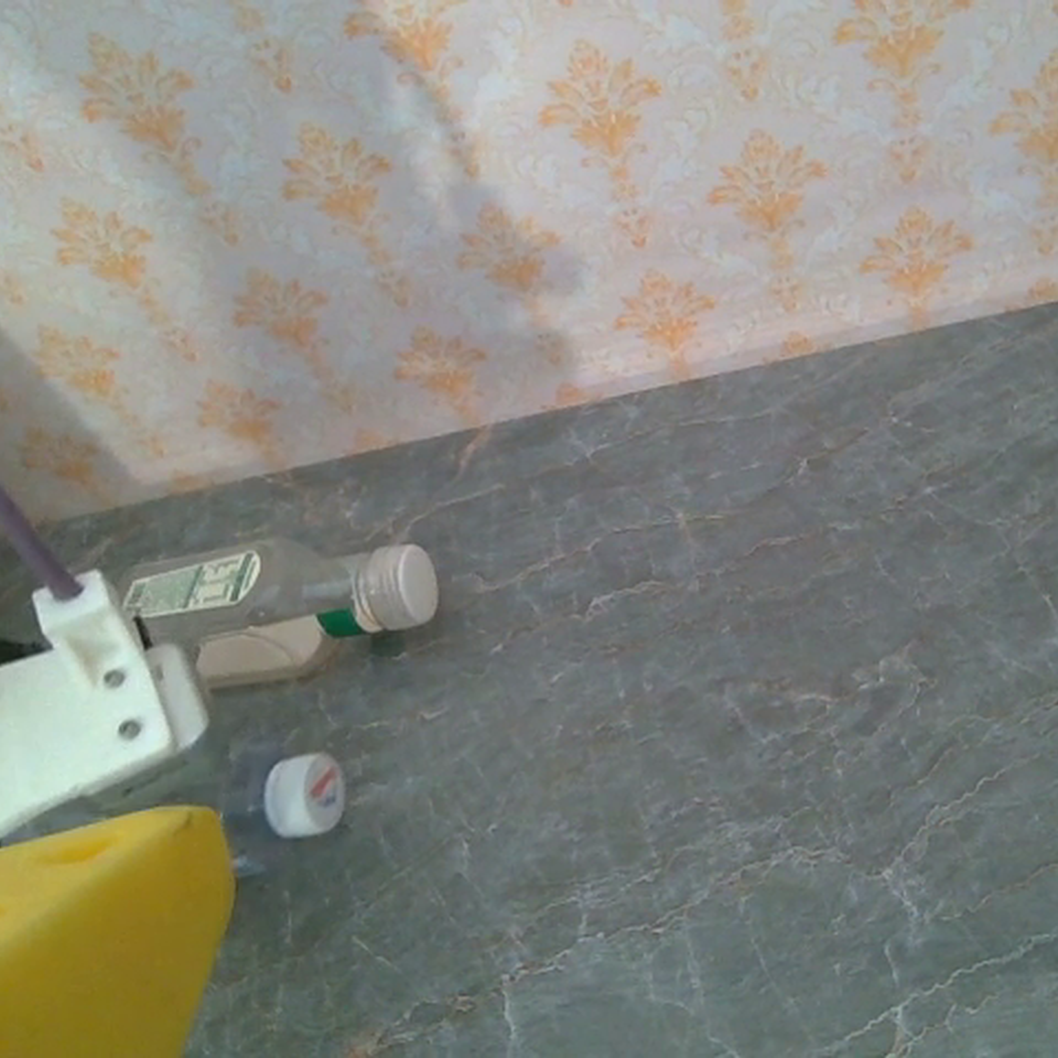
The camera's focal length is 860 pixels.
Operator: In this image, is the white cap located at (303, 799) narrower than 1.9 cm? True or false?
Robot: false
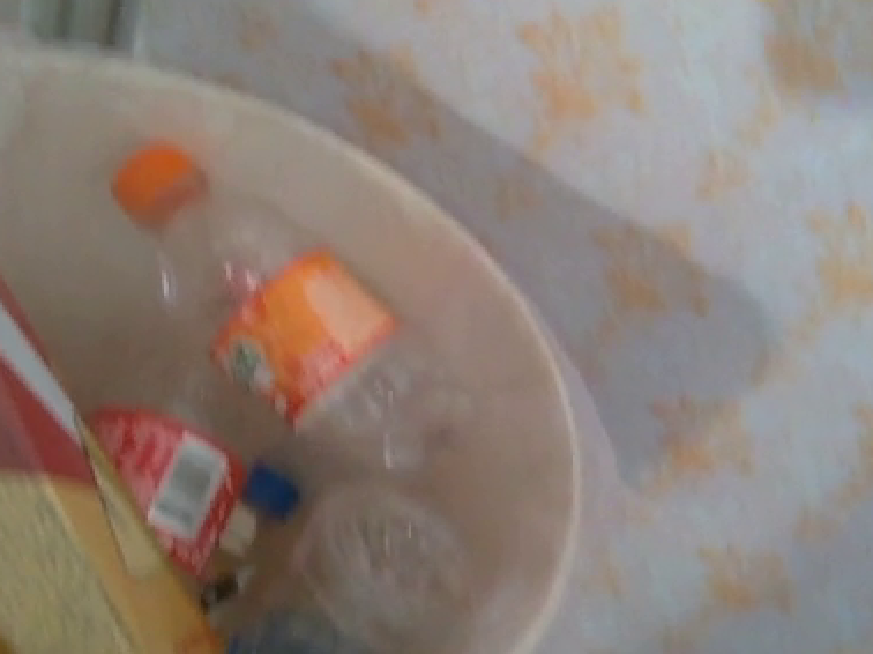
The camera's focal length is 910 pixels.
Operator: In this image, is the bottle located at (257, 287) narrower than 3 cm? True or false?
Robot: false
